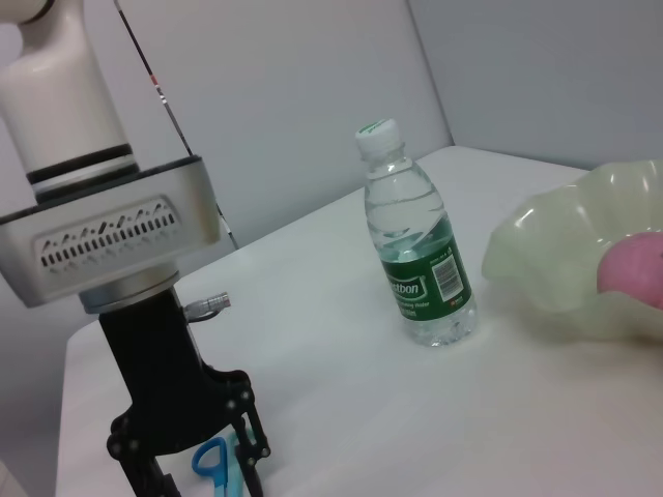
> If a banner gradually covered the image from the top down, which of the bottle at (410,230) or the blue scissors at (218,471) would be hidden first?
The bottle.
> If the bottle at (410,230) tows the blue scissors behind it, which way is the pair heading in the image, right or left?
Right.
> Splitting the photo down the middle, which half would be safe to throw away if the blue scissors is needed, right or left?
Right.
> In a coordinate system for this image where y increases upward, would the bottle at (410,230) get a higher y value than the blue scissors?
Yes.
